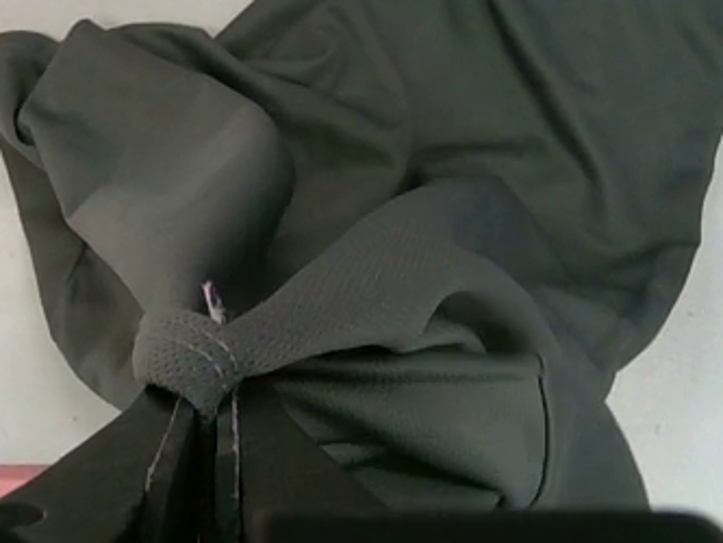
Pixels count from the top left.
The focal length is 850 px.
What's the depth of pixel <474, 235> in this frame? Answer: 39.0 cm.
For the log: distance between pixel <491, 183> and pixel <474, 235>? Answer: 3.1 cm.
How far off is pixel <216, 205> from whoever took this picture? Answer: 36.7 cm.
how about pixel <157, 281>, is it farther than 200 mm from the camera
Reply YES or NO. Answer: YES.
